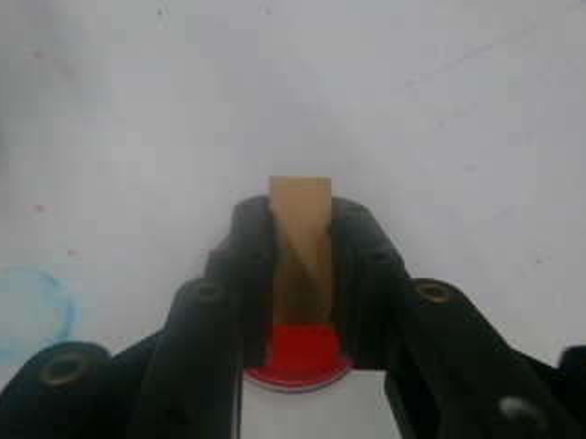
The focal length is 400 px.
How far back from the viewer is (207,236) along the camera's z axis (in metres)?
0.19

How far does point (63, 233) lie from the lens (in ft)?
0.60

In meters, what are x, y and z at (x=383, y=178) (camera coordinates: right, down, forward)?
(0.048, -0.022, 0.216)

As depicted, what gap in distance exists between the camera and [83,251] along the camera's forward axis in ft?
0.60

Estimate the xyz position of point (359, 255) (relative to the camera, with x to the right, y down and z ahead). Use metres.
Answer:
(0.013, 0.007, 0.080)

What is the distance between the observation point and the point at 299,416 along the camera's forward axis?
0.17m

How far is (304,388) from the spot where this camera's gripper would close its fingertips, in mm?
84

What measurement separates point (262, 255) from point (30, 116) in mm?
190

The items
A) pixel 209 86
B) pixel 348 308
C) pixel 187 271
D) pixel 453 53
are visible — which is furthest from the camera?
pixel 453 53

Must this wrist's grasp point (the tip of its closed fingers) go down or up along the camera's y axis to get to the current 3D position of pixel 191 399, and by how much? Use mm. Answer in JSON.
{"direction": "down", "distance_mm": 16}

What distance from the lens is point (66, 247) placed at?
0.18 m

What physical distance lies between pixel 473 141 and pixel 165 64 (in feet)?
0.58

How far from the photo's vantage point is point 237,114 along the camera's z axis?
21.6 centimetres

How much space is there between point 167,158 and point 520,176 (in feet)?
0.63

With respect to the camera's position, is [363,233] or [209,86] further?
[209,86]

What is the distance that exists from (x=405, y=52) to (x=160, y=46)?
0.475 feet

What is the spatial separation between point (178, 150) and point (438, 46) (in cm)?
16.9

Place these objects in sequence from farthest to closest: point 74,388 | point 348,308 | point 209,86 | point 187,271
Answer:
point 209,86
point 187,271
point 348,308
point 74,388

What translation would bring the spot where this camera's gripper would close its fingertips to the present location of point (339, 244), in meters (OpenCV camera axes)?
(0.010, -0.001, -0.023)

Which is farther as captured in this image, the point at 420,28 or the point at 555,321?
the point at 420,28

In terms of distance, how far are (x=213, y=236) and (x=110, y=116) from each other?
87mm

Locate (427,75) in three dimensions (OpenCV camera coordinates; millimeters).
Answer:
(79, -85, 240)

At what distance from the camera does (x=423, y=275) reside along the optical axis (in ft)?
0.67

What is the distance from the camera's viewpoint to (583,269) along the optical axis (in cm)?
21.6

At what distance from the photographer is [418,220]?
212 millimetres

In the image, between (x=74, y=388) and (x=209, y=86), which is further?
(x=209, y=86)

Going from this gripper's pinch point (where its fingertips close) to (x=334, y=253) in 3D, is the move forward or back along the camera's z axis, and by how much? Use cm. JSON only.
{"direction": "back", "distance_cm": 1.9}
